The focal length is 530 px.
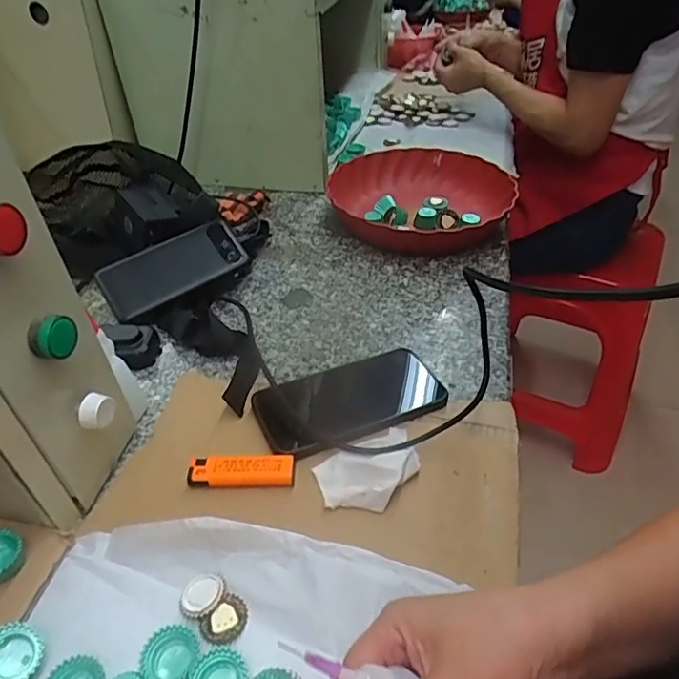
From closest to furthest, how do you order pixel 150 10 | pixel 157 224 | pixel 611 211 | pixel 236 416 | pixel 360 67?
1. pixel 236 416
2. pixel 157 224
3. pixel 150 10
4. pixel 611 211
5. pixel 360 67

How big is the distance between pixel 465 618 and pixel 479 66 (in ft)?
3.364

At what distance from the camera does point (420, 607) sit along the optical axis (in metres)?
0.261

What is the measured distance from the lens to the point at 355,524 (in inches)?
15.08

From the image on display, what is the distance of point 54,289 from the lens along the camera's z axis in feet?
1.125

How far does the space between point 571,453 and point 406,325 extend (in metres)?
0.952

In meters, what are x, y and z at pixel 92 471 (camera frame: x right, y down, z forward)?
(-0.188, 0.101, 0.407)

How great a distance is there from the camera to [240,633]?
0.323 meters

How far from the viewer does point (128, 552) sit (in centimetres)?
36.0

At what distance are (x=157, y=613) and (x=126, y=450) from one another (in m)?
0.154

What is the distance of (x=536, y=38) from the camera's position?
38.22 inches

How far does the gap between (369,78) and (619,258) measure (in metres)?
0.715

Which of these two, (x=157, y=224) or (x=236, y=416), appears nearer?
(x=236, y=416)

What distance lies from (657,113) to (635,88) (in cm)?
6.5

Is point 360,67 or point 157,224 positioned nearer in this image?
point 157,224

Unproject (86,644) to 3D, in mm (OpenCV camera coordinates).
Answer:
(-154, 185, 323)

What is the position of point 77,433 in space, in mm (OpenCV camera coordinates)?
(-191, 68, 388)

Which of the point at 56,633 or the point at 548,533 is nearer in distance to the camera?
the point at 56,633

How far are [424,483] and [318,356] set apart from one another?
0.180 meters

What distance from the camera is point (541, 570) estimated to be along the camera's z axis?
1.265 metres

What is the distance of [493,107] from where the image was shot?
1.030m

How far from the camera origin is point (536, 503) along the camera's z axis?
1.320 metres

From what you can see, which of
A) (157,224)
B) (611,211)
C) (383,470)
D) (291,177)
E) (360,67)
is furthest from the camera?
(360,67)
